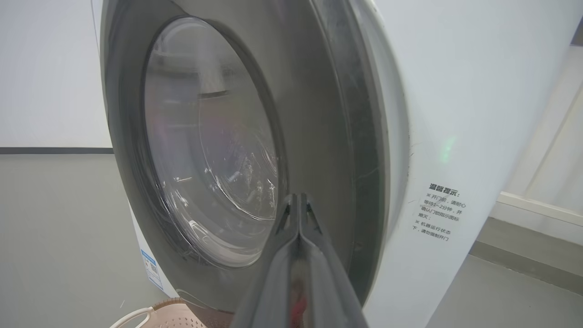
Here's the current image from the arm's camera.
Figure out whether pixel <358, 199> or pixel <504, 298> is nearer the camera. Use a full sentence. For pixel <504, 298> versus pixel <358, 199>, closer to the camera is pixel <358, 199>.
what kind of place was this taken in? It's indoors, in a room with plain pale walls.
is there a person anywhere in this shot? No, there's nobody in view.
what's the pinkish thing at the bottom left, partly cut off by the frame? A basket with holes in it
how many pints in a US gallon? 8 pints
